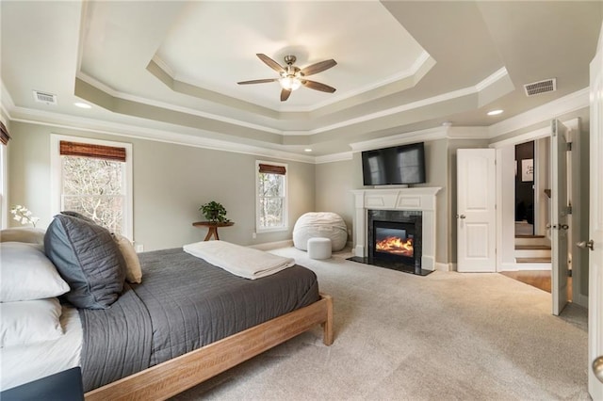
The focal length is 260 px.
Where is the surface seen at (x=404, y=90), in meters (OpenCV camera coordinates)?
(1.38, -1.47, 3.49)

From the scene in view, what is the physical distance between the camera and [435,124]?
4.18 metres

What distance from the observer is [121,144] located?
4164mm

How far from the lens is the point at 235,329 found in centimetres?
162

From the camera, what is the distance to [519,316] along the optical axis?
2688 millimetres

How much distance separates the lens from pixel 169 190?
15.3 feet

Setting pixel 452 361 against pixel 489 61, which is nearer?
pixel 452 361

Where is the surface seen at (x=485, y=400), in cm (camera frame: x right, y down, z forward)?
(112, 122, 159)

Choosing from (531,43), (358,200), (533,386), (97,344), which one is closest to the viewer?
(97,344)

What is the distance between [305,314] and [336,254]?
380 cm

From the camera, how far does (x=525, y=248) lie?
483 centimetres

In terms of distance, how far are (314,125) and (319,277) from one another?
285 centimetres

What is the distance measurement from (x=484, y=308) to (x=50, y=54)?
15.7 feet

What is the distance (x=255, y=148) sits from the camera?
5.82 metres

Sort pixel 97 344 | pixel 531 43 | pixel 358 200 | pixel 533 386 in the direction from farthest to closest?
pixel 358 200 > pixel 531 43 > pixel 533 386 > pixel 97 344

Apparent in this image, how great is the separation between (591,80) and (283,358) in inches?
110

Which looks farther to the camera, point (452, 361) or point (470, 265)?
point (470, 265)

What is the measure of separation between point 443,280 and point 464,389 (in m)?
2.45

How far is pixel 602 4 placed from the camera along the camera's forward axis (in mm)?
1689

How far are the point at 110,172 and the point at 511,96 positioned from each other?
5.69 m

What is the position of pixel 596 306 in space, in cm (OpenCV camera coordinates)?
(166, 60, 147)

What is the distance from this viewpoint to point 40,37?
191 cm

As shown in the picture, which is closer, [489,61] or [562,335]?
[562,335]
